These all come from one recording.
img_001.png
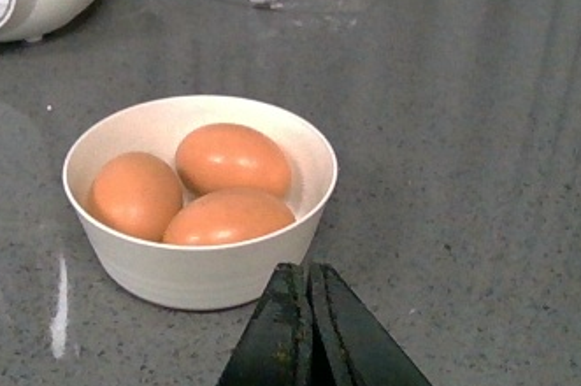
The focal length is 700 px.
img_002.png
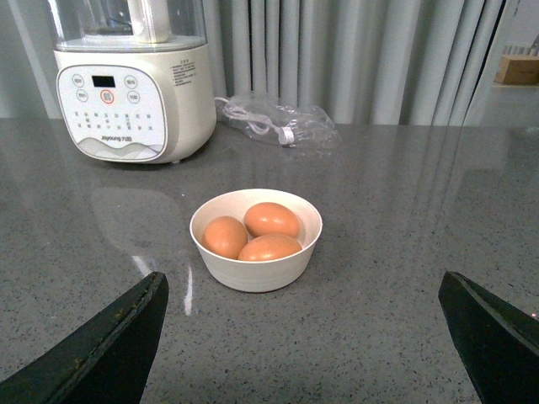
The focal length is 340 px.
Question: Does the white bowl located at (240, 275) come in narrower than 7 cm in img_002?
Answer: No.

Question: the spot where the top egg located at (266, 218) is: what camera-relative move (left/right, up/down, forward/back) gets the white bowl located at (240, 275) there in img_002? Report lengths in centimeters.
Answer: Right: 2.0 cm, then up: 4.4 cm, then forward: 5.3 cm.

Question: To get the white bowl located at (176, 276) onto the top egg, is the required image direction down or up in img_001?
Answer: Up.

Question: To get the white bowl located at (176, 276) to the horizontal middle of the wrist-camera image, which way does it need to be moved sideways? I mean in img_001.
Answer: Right.

